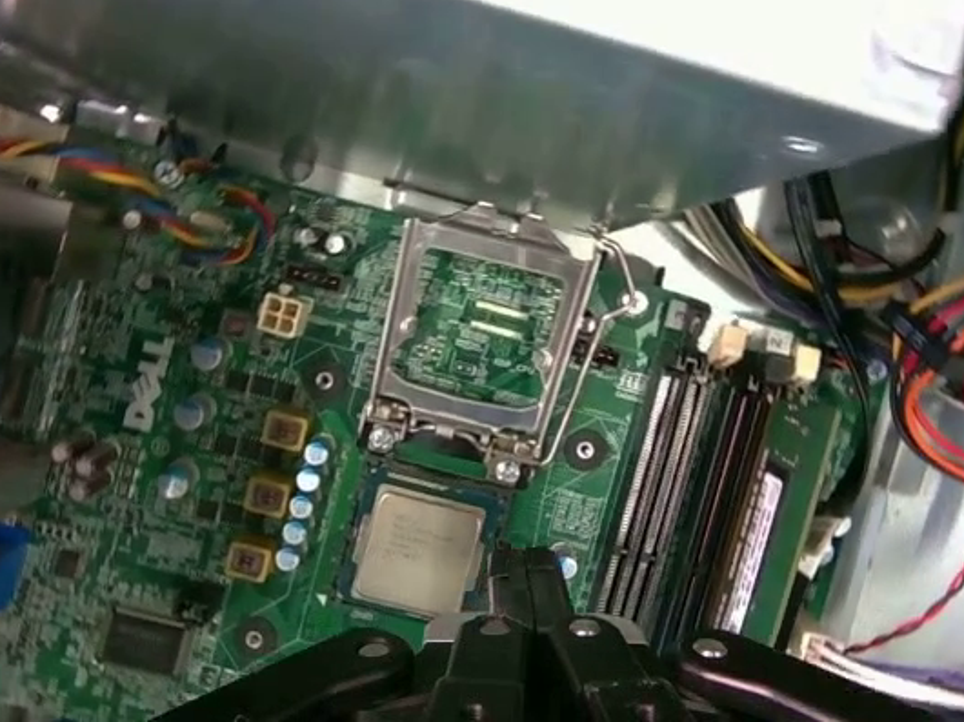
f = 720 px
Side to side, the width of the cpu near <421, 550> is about 33 mm.
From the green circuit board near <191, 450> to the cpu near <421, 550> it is 70 mm.
